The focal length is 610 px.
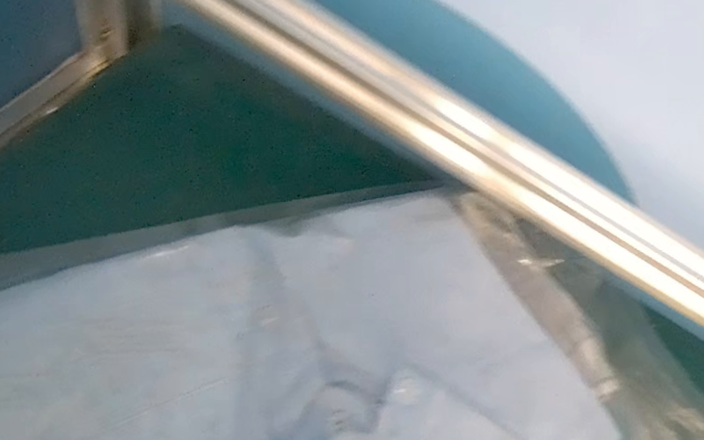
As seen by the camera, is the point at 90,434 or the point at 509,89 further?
the point at 509,89

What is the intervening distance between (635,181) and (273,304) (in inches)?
9.48

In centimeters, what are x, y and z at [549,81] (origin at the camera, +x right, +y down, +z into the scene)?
(12.5, -8.3, 37.4)

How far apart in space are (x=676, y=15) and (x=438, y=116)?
0.145 metres

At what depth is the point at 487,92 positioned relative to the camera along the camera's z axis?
0.397 metres

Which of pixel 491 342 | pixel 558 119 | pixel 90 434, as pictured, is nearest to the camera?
pixel 90 434

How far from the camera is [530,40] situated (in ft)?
1.199

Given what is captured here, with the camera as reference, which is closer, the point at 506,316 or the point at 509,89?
the point at 506,316

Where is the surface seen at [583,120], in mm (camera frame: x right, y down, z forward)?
(148, -61, 375)

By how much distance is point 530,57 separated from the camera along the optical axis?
37.1cm

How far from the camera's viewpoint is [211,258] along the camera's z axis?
295 millimetres

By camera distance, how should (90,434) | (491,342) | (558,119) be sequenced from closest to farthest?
(90,434), (491,342), (558,119)

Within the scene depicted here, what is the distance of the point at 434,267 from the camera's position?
323mm

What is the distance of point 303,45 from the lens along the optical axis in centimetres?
37.7

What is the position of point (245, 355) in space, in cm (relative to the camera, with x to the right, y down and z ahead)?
(-3.9, 5.2, 27.7)

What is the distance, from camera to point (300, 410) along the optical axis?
27.0 centimetres

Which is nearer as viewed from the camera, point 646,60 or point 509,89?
point 646,60

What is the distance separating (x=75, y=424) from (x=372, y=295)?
0.392 feet

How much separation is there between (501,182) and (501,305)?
0.072 m

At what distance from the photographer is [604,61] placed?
0.346 meters

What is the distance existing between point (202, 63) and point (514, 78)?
0.651 ft

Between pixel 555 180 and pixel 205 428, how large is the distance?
21.4 cm

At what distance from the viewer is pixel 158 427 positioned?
26.3 centimetres
